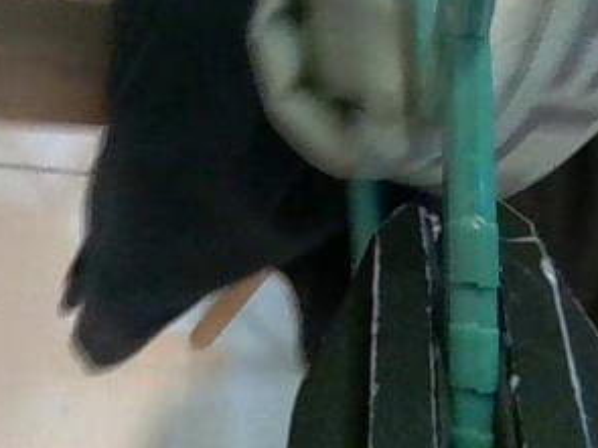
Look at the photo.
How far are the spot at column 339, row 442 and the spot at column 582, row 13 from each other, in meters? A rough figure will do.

About 0.08 m.

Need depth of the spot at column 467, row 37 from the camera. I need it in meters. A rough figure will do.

Somewhere near 0.08 m.

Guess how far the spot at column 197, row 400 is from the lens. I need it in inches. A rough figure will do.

It's about 33 in away.

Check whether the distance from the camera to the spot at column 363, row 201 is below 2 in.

No

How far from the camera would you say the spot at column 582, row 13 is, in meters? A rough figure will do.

About 0.11 m.

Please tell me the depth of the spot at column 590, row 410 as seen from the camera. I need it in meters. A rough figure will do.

I'd estimate 0.07 m.

